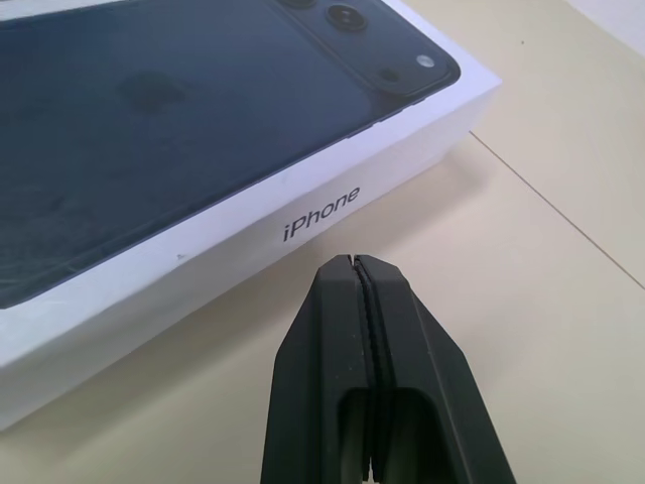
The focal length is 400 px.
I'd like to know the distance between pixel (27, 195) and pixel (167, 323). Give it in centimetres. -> approx. 4.3 cm
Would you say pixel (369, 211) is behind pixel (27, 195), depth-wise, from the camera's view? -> yes
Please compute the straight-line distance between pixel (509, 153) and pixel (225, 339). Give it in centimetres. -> approx. 17.5 cm
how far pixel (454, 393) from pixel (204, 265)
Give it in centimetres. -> approx. 6.1 cm
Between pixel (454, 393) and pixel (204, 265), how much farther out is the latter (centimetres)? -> approx. 3.4 cm
